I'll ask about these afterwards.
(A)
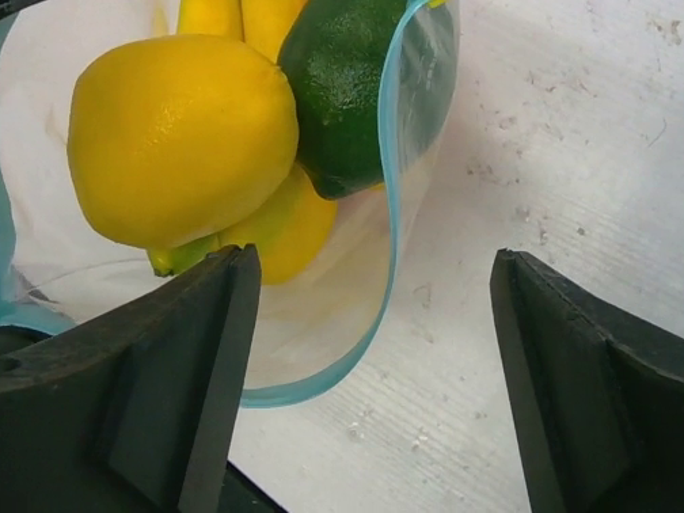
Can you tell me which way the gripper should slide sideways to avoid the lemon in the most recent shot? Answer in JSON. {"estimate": "right"}
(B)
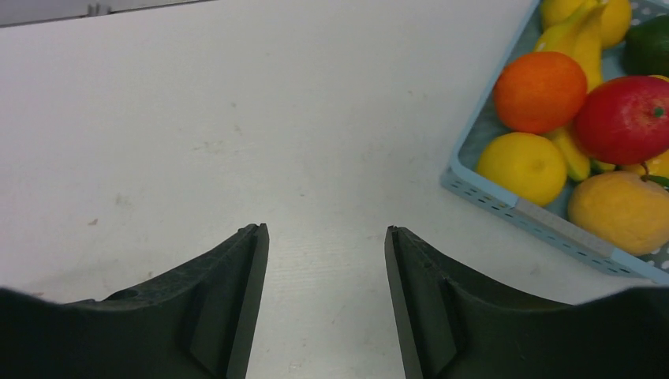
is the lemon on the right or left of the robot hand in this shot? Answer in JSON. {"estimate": "right"}
